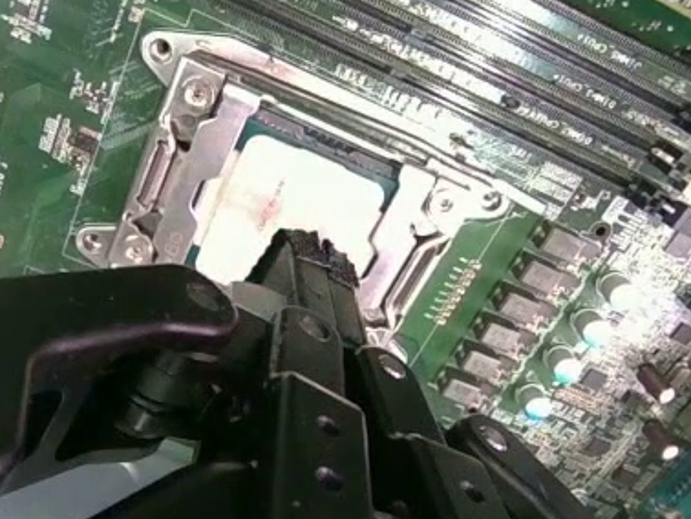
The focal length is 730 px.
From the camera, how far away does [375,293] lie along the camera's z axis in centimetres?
20.4

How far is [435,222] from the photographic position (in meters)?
0.196

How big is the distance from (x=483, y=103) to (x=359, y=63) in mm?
33

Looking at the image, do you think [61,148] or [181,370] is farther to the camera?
[61,148]

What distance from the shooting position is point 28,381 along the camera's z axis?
0.074 meters

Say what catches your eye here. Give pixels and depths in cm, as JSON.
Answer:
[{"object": "cover", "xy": [152, 176], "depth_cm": 18.4}, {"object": "cpu", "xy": [271, 187], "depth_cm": 18.7}]

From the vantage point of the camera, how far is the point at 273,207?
18.9 centimetres

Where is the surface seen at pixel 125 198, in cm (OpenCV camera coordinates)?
(-5.9, -1.7, 19.3)

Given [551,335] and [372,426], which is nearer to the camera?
[372,426]

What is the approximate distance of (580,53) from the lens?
0.186 meters

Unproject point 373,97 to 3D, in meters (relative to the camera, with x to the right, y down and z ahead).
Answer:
(0.007, -0.040, 0.186)

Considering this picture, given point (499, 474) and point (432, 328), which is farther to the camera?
point (432, 328)

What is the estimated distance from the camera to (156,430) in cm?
10.3

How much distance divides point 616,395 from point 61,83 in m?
0.184

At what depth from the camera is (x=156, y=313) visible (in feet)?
0.322

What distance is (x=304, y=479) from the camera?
7.8 centimetres

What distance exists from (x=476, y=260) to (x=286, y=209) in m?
0.056

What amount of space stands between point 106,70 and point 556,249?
0.411 ft
